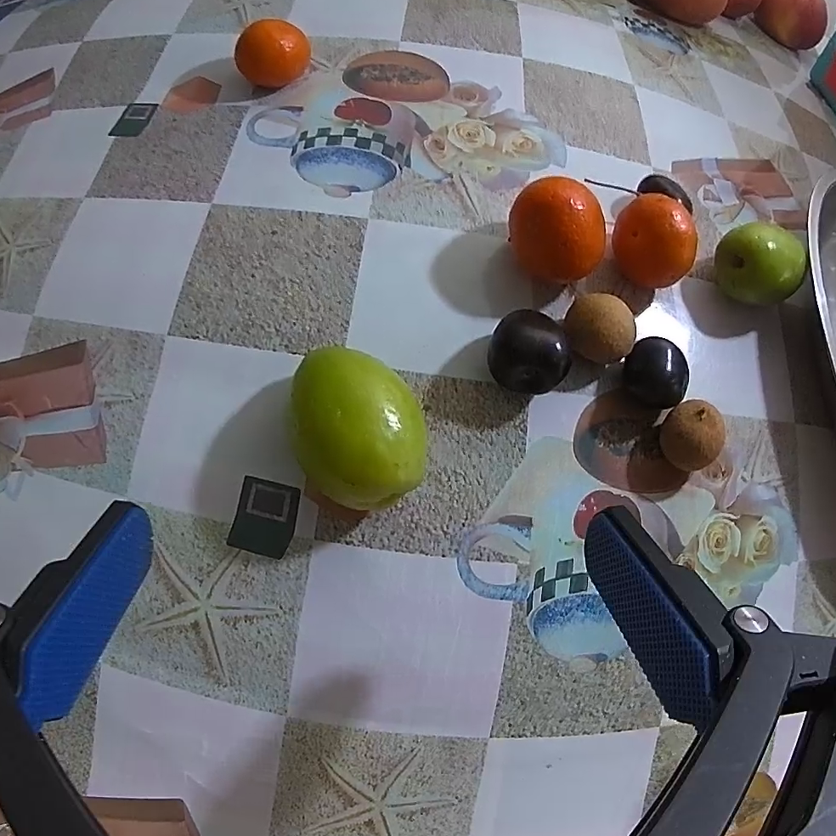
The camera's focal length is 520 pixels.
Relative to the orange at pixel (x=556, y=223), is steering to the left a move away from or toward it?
away from
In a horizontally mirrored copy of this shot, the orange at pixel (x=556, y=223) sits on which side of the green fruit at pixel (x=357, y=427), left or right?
left
